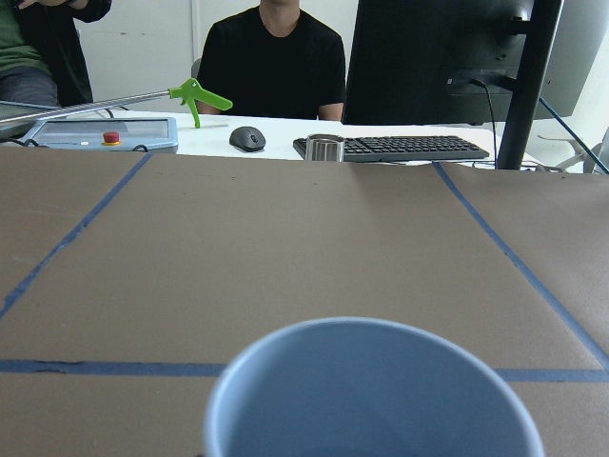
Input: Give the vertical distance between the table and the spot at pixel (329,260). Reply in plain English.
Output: It's 0 mm up.
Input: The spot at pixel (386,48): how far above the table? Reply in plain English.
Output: It's 146 mm up.
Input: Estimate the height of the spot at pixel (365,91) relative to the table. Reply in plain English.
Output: It's 85 mm up.
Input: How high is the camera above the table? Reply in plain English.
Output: It's 196 mm up.
